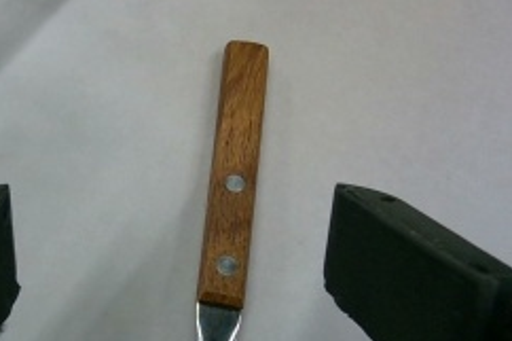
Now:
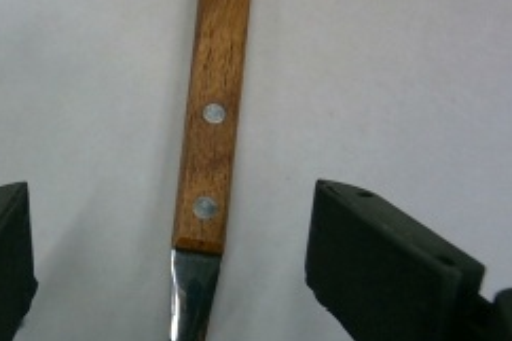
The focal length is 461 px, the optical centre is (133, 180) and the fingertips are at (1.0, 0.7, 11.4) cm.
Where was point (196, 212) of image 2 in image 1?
[219, 269]
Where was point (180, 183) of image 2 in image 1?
[205, 243]
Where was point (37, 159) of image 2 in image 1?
[76, 218]
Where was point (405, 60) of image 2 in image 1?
[403, 141]
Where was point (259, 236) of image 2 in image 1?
[274, 294]
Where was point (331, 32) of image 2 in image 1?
[337, 116]
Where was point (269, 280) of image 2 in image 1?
[285, 335]
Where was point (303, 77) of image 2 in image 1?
[313, 154]
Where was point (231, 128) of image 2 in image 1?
[250, 196]
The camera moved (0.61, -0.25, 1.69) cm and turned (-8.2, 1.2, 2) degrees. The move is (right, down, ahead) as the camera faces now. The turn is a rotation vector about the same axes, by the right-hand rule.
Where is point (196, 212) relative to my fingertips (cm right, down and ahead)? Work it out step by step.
In image 1: (219, 269)
Lens distortion: small
Without the rotation = (219, 269) rotated by (8.2, -1.2, -2) degrees = (210, 199)
Shift in x = 210 − 196 = 14 px
Pixels from centre = 210 − 133 = 77 px
Depth = (focal length × move right − pixels from centre × move ahead) / shift = (461 × 0.61 − 77 × 1.69) / 14 = (281.21 − 130.13) / 14 = 151.08 / 14 = 10.8 cm
Right of the camera = (x − centre x) × depth / focal length = (196 − 133) × 10.8 / 461 = 1.5 cm
Down from the camera = (y − centre y) × depth / focal length = (212 − 180) × 10.8 / 461 = 0.7 cm
Offset = (right, down, depth) − fingertips = (1.5, 0.7, 10.8) − (1.0, 0.7, 11.4) = (0.5, 0.0, -0.6) cm
Would closing now pinch that exact spot? yes
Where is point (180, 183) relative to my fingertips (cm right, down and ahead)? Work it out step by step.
In image 1: (205, 243)
Lens distortion: small, but there's too little parallax to triangulate reliably
Depth by eye ≈ 12.0 cm
Right of the camera = (x − centre x) × depth / focal length = (180 − 133) × 12.0 / 461 = 1.2 cm
Down from the camera = (y − centre y) × depth / focal length = (183 − 180) × 12.0 / 461 = 0.1 cm
Offset = (right, down, depth) − fingertips = (1.2, 0.1, 12.0) − (1.0, 0.7, 11.4) = (0.2, -0.6, 0.6) cm
Would closing now pinch that exact spot? maybe
